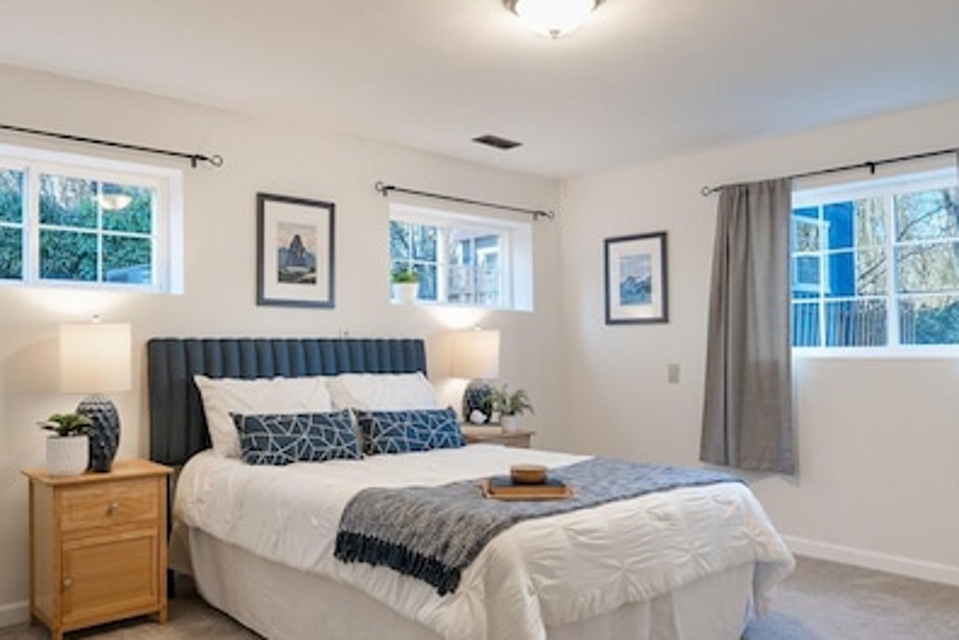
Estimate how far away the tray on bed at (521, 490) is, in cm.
271.1
